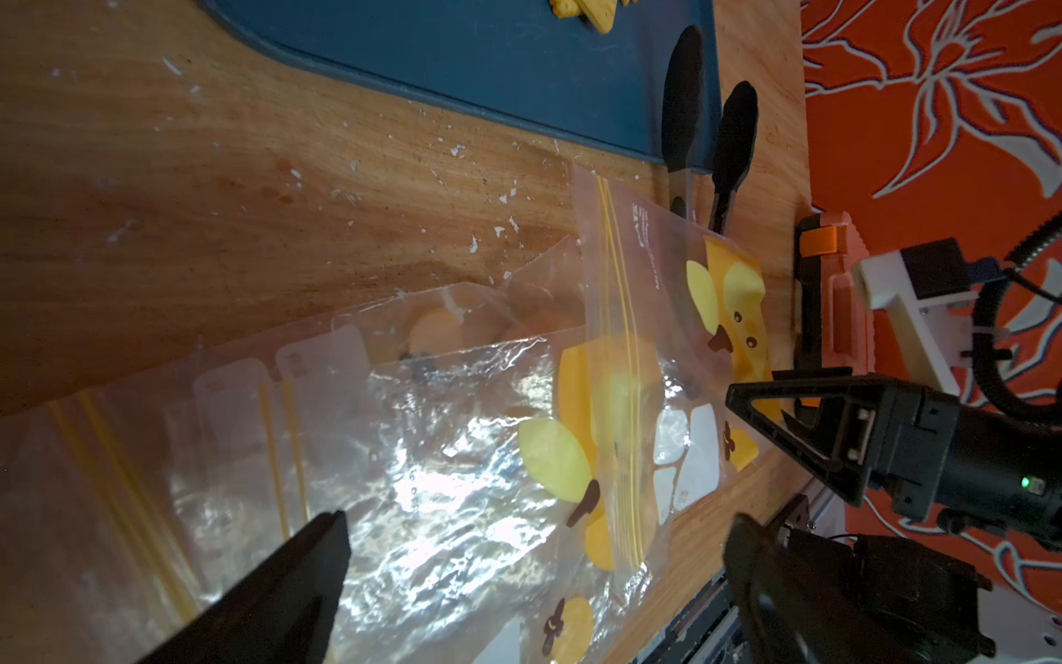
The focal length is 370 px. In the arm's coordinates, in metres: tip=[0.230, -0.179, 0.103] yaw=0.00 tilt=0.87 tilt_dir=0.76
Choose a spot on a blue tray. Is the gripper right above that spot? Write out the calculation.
Blue tray: at (488, 58)
Going straight down, the gripper lands at: (430, 473)
Error right in the image ~ 0.032 m
Error up in the image ~ 0.183 m
Image right, in the arm's axes = (cos(yaw), sin(yaw)) = (cos(0.00), sin(0.00)) = (1.000, 0.000)
Image up, in the arm's axes = (-sin(yaw), cos(yaw)) = (0.000, 1.000)
Move = error right * image right + error up * image up = 0.032 * (1.000, 0.000) + 0.183 * (0.000, 1.000) = (0.032, 0.183) m
New position = tip + move = (0.230, -0.179) + (0.032, 0.183) = (0.262, 0.004) m
Distance to move = sqrt(0.032**2 + 0.183**2) = 0.186 m
Lined up (within 0.02 m)? 0.186 >= 0.02, so no
